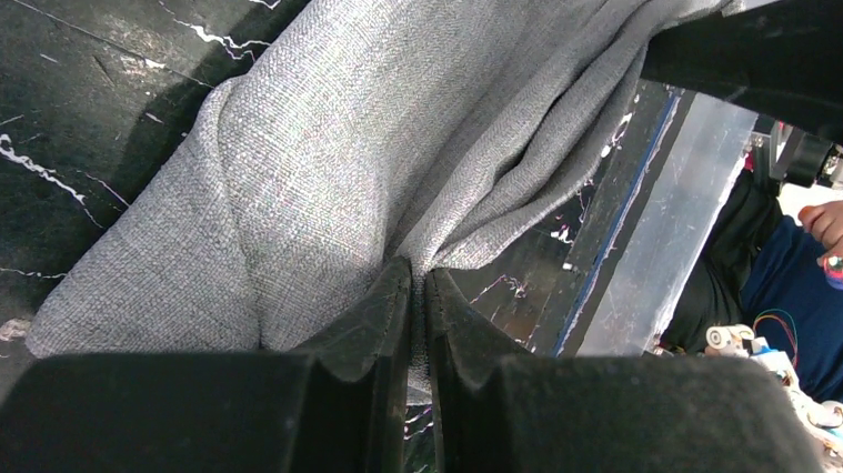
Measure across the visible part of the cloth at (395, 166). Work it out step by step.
True span ≈ 8.8 cm
Edges: (262, 56), (499, 252)
Apparent span = sqrt((499 - 262)^2 + (252 - 56)^2) = 308 px
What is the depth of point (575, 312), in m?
0.41
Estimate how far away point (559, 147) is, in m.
0.16
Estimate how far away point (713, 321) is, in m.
0.93
